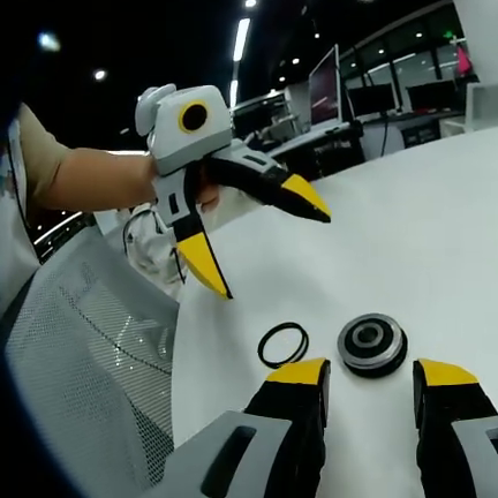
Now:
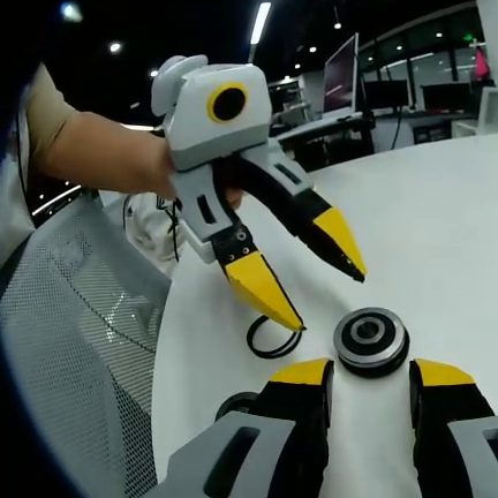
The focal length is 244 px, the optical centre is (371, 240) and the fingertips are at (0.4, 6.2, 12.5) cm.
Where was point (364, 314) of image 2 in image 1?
[364, 320]
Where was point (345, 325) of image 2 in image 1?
[347, 332]
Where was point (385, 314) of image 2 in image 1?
[383, 319]
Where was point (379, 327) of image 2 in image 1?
[378, 332]
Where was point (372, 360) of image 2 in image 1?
[373, 362]
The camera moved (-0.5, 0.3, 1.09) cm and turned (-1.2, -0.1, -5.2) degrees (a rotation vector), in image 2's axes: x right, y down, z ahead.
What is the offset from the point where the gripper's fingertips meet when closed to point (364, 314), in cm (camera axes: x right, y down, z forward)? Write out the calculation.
In image 1: (364, 320)
Lens distortion: small
Without the rotation = (364, 320) rotated by (1.2, 0.1, 5.2) degrees = (358, 313)
Disparity in x = 358 - 364 = -6 px, too small to triangulate
Depth by eye: about 14.5 cm
Right of the camera = (x - centre x) * depth / focal length = (364 - 371) * 14.5 / 244 = -0.4 cm
Down from the camera = (y - centre y) * depth / focal length = (314 - 240) * 14.5 / 244 = 4.4 cm
Offset = (right, down, depth) - fingertips = (-0.4, 4.4, 14.5) - (0.4, 6.2, 12.5) = (-0.8, -1.8, 2.0) cm
If I closed now, would that point be between the fingertips? no
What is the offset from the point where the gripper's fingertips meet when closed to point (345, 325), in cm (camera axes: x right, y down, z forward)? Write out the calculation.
In image 1: (347, 332)
Lens distortion: small
Without the rotation = (347, 332) rotated by (1.2, 0.1, 5.2) degrees = (340, 324)
Disparity in x = 340 - 345 = -5 px, too small to triangulate
Depth by eye: about 14.0 cm
Right of the camera: about -1.6 cm
Down from the camera: about 5.1 cm
Offset = (right, down, depth) - fingertips = (-1.6, 5.1, 14.0) - (0.4, 6.2, 12.5) = (-2.0, -1.1, 1.5) cm
If I closed now, would that point be between the fingertips? maybe
